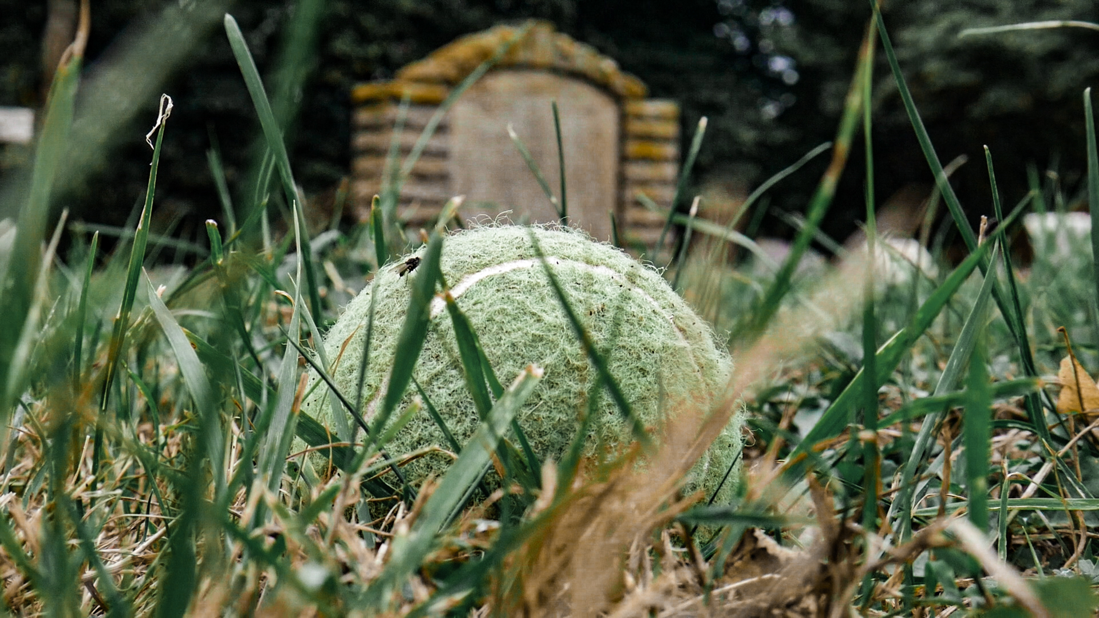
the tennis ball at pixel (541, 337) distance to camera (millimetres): 151
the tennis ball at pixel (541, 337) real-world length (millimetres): 62
